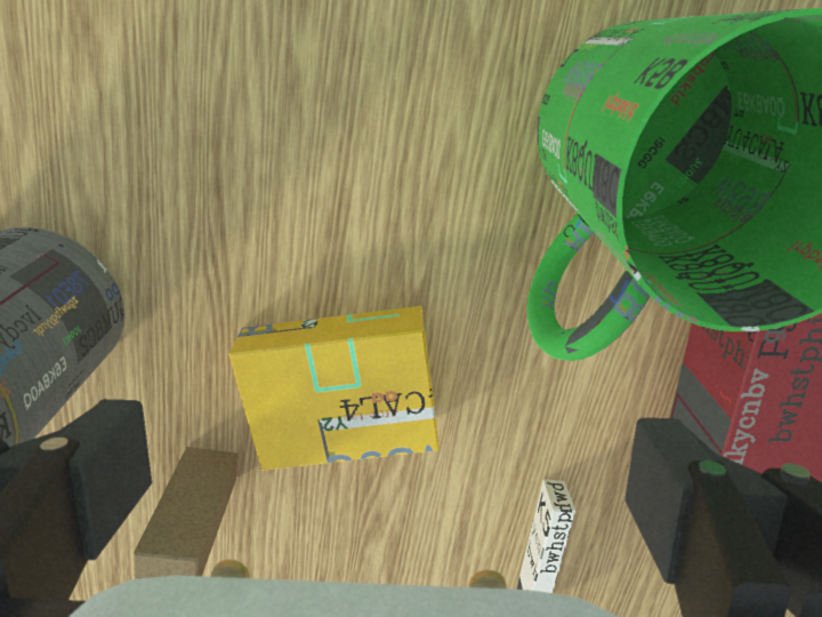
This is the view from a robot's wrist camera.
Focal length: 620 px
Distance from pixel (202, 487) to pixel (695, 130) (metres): 0.251 m
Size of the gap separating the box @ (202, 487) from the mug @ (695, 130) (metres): 0.153 m
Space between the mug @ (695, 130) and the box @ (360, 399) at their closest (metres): 0.044 m
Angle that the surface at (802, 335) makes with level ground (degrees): 0°
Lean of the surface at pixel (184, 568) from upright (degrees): 90°
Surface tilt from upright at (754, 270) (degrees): 1°
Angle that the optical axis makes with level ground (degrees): 66°
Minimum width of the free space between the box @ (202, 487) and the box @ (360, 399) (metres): 0.019 m
